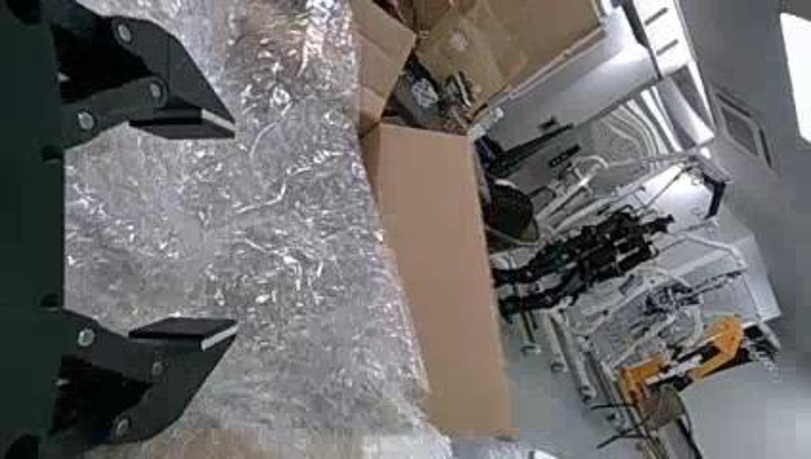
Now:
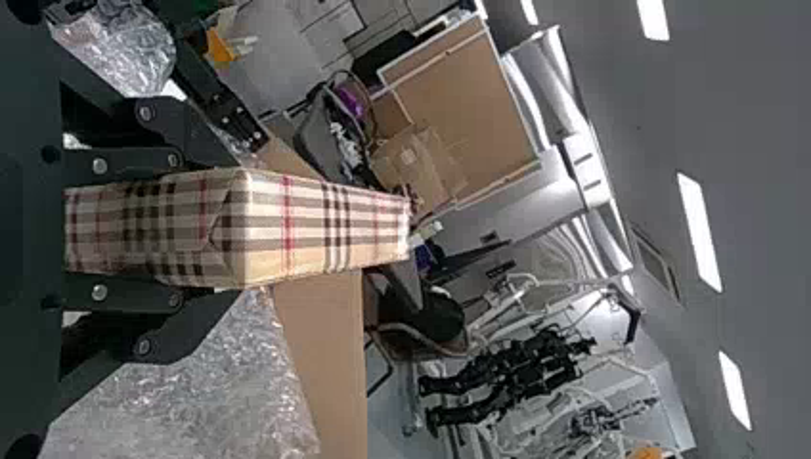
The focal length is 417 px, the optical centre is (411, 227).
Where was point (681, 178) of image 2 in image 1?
[786, 19]
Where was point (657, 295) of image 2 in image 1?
[743, 164]
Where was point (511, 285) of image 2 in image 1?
[577, 171]
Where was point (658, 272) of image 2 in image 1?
[746, 138]
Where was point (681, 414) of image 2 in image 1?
[766, 284]
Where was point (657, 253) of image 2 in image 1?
[745, 116]
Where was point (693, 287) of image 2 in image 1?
[791, 149]
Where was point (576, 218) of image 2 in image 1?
[646, 91]
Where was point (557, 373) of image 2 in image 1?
[631, 255]
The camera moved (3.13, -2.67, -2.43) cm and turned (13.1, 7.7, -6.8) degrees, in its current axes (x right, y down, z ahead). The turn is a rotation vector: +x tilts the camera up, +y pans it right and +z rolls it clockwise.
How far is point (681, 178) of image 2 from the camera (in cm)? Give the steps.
Same point in image 1: (786, 19)
Lens distortion: small
With the camera's turn undone = (786, 19) rotated by (-13.1, -7.7, 6.8) degrees = (688, 176)
Disparity in x = 688 − 681 = 7 px, too small to triangulate
Depth ≈ 347.3 cm
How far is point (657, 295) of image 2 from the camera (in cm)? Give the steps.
Same point in image 1: (743, 164)
Lens distortion: small
With the camera's turn undone = (743, 164) rotated by (-13.1, -7.7, 6.8) degrees = (660, 294)
Disparity in x = 660 − 657 = 3 px, too small to triangulate
Depth ≈ 526.9 cm
